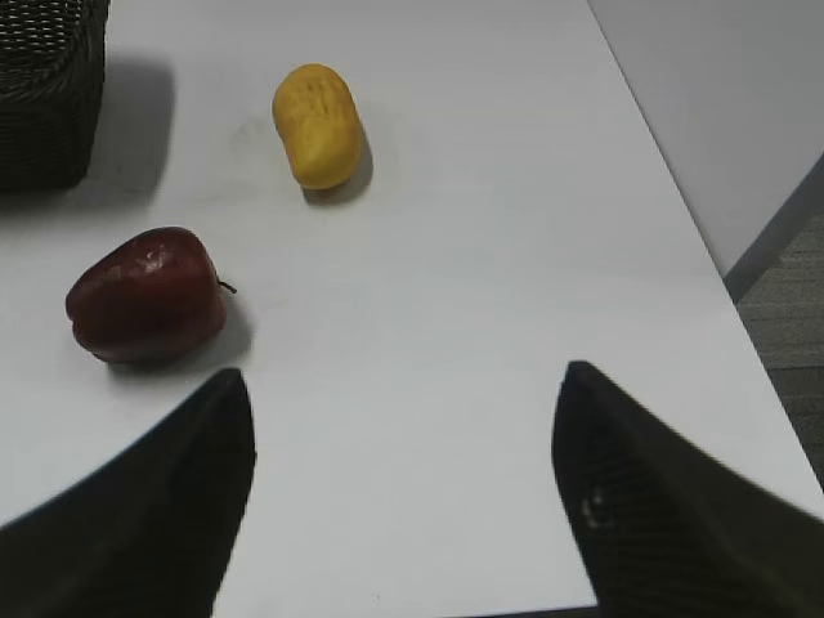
| tool tip to the red apple at (146, 296) (mm) | 275 |
| forward gap from the fingertips along the gripper's pointing direction to the orange-yellow mango-like fruit at (316, 125) (mm) | 377 |
| end effector lateral offset to the orange-yellow mango-like fruit at (316, 125) (mm) | 61 to the left |
